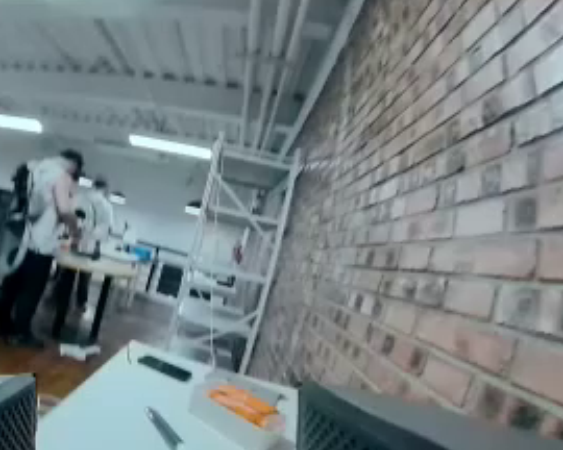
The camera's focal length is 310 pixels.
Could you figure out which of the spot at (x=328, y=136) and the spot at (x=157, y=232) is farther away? spot at (x=157, y=232)
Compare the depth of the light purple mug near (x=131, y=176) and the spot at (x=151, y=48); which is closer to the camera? no light purple mug in view
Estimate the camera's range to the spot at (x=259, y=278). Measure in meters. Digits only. 2.09
